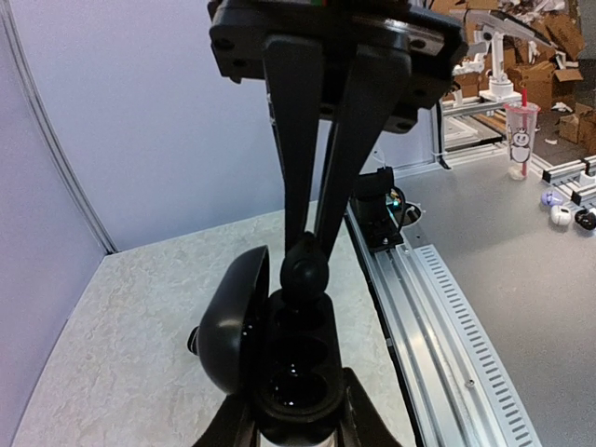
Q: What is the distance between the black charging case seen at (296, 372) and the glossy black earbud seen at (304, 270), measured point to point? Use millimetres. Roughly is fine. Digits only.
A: 33
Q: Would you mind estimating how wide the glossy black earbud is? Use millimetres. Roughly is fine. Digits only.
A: 18
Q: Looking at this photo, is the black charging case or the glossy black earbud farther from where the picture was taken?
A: glossy black earbud
